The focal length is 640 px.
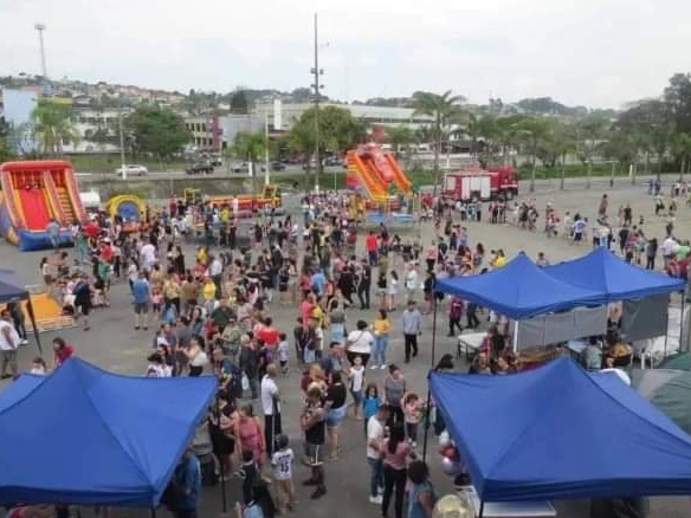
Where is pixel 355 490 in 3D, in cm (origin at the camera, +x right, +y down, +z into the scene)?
(13, 304, 844)

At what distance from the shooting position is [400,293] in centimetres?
1905

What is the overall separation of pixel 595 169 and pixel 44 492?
78.0 metres

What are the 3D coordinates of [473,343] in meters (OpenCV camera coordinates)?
(2.58, 1.70, 12.87)

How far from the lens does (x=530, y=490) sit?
18.8 feet

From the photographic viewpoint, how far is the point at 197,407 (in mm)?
7407

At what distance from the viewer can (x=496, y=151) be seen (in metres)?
74.5

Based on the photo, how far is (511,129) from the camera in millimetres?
57823

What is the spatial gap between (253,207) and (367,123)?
41398mm

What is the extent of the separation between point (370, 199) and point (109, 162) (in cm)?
5062

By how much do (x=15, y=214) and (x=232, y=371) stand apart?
19255 mm

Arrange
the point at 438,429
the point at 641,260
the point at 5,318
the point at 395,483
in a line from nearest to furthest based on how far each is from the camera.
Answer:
1. the point at 395,483
2. the point at 438,429
3. the point at 5,318
4. the point at 641,260

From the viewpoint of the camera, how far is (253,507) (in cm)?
608

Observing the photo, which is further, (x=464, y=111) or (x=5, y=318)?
(x=464, y=111)

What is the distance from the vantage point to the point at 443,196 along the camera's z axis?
123 ft

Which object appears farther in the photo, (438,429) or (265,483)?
(438,429)

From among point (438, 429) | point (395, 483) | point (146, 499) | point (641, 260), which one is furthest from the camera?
point (641, 260)

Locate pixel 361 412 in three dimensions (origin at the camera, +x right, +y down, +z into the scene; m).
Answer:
(0.27, 2.56, 10.74)

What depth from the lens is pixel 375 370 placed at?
12769 millimetres

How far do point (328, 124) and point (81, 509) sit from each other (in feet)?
173

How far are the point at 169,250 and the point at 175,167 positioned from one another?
187 ft

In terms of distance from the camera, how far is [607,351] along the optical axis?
468 inches
